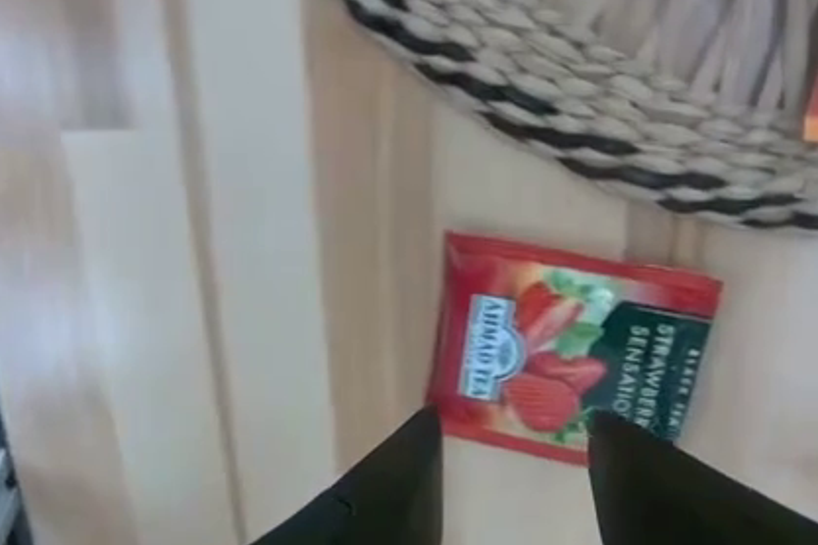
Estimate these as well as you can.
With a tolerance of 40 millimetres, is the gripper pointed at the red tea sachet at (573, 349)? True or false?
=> true
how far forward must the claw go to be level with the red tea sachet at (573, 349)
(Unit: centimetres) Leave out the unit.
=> 6.9
